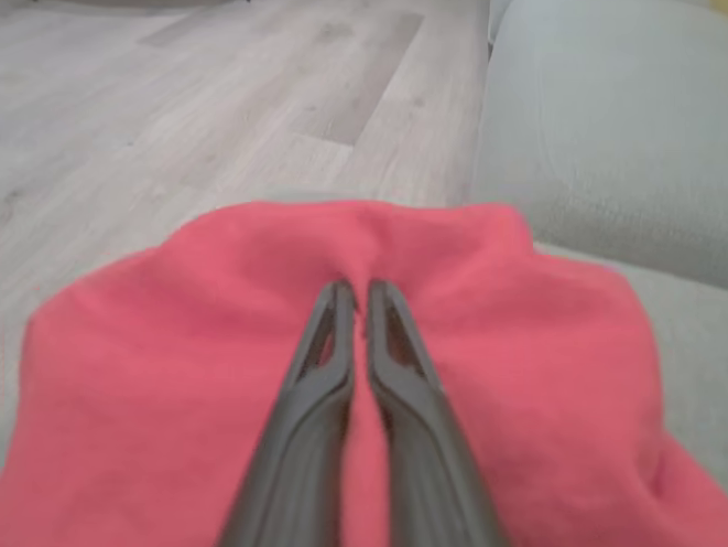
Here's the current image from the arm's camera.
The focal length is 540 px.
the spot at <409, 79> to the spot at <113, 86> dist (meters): 0.80
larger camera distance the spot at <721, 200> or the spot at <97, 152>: spot at <97, 152>
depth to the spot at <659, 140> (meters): 0.55
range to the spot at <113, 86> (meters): 1.26
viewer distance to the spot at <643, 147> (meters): 0.54
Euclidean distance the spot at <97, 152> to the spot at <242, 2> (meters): 1.16
